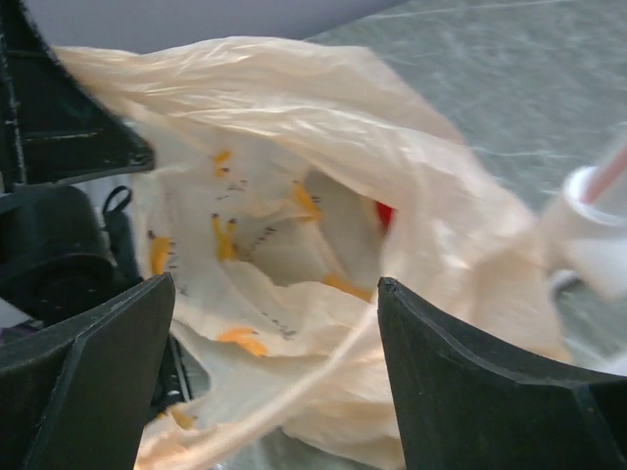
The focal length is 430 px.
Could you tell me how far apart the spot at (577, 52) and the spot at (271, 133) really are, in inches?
17.3
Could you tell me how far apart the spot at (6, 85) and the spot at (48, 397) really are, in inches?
6.4
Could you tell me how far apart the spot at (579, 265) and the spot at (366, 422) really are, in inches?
5.8
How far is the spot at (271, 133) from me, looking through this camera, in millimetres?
226
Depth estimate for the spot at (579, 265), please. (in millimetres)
221
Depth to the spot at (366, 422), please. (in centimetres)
25.8
